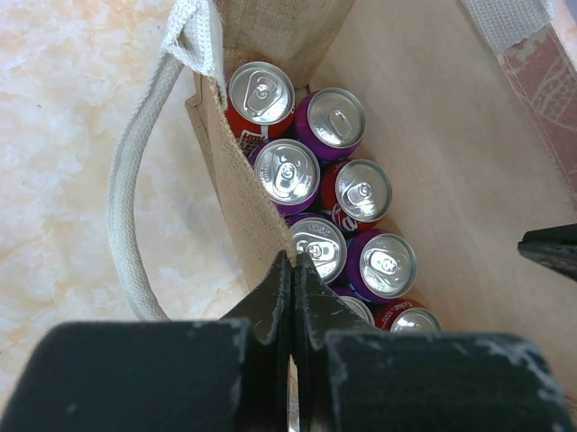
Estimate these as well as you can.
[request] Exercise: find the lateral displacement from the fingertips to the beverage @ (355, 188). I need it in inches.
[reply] Close to 1.9in right.
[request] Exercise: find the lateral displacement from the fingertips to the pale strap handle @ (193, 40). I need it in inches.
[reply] Close to 1.5in left.
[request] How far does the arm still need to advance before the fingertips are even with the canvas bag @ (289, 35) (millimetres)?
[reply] That'd be 183mm.
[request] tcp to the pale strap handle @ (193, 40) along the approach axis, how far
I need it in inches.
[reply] The pale strap handle @ (193, 40): 2.1in.
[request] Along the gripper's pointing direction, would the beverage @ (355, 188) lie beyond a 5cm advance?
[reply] yes
